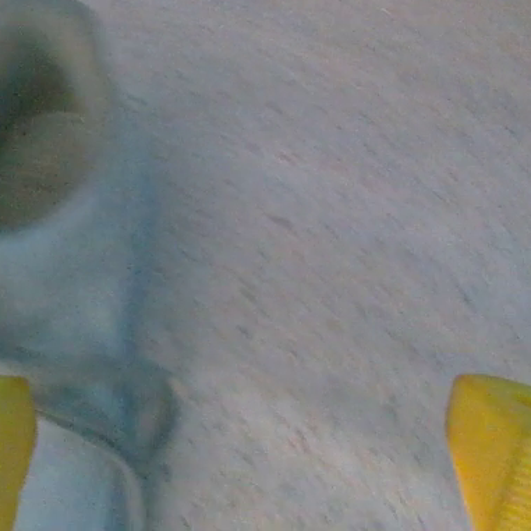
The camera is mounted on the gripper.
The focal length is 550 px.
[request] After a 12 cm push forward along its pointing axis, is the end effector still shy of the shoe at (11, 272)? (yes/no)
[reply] No
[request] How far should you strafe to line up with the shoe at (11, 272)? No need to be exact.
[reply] 7 cm to the left
